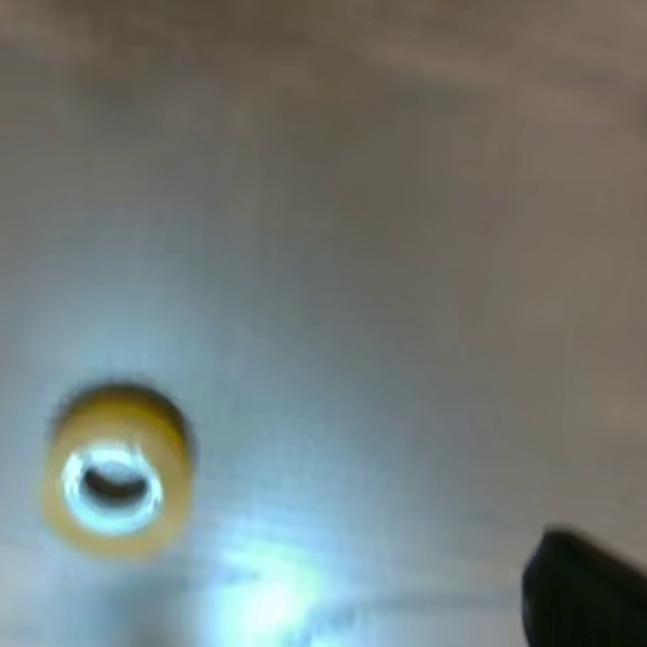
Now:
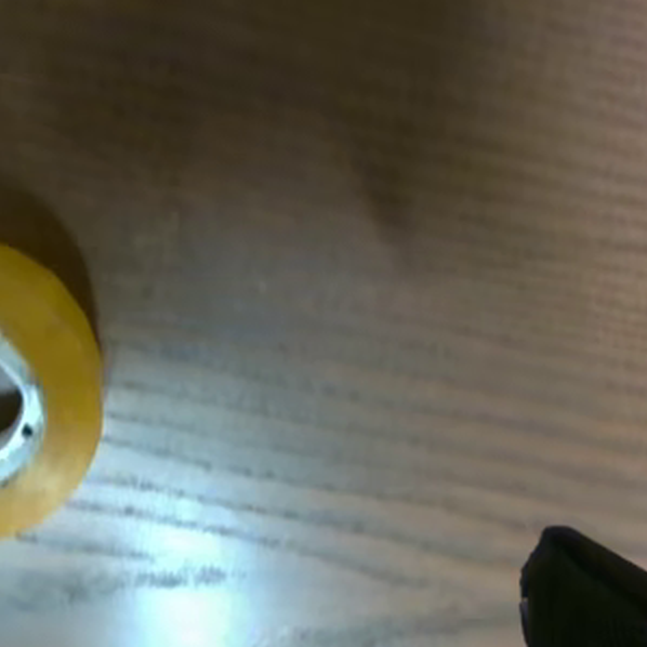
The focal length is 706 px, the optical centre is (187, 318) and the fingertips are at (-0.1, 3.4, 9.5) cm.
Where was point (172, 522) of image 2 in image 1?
[231, 547]
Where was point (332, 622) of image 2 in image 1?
[331, 601]
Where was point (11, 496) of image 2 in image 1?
[147, 535]
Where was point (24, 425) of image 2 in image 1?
[154, 500]
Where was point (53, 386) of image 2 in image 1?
[166, 481]
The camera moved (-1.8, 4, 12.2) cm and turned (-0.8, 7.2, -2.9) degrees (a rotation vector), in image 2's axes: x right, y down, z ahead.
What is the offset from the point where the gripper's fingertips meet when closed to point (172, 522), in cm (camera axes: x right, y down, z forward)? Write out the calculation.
Match in image 1: (231, 547)
Lens distortion: small
With the camera's turn undone = (231, 547) rotated by (0.8, -7.2, 2.9) degrees = (131, 536)
Parallax in x = 131 − 172 = -41 px
Pixels from centre = 131 − 187 = -56 px
Depth = (focal length × move right − pixels from centre × move ahead) ÷ parallax = (706 × (-1.8) − (-56) × 12.2) ÷ (-41) = (-1270.8 − (-683.2)) ÷ (-41) = -587.6 ÷ (-41) = 14.3 cm
Right of the camera = (x − centre x) × depth ÷ focal length = (172 − 187) × 14.3 ÷ 706 = -0.3 cm
Down from the camera = (y − centre y) × depth ÷ focal length = (522 − 318) × 14.3 ÷ 706 = 4.1 cm
Offset = (right, down, depth) − fingertips = (-0.3, 4.1, 14.3) − (-0.1, 3.4, 9.5) = (-0.2, 0.7, 4.8) cm
Between the fingers? no
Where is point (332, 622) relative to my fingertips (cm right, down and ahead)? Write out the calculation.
Match in image 1: (331, 601)
Lens distortion: small
With the camera's turn undone = (331, 601) rotated by (0.8, -7.2, 2.9) degrees = (226, 590)
Parallax in x = 226 − 332 = -106 px
Pixels from centre = 226 − 187 = 39 px
Depth = (focal length × move right − pixels from centre × move ahead) ÷ parallax = (706 × (-1.8) − 39 × 12.2) ÷ (-106) = (-1270.8 − 475.8) ÷ (-106) = -1746.6 ÷ (-106) = 16.5 cm
Right of the camera = (x − centre x) × depth ÷ focal length = (332 − 187) × 16.5 ÷ 706 = 3.4 cm
Down from the camera = (y − centre y) × depth ÷ focal length = (622 − 318) × 16.5 ÷ 706 = 7.1 cm
Offset = (right, down, depth) − fingertips = (3.4, 7.1, 16.5) − (-0.1, 3.4, 9.5) = (3.5, 3.7, 7.0) cm
Between the fingers? no
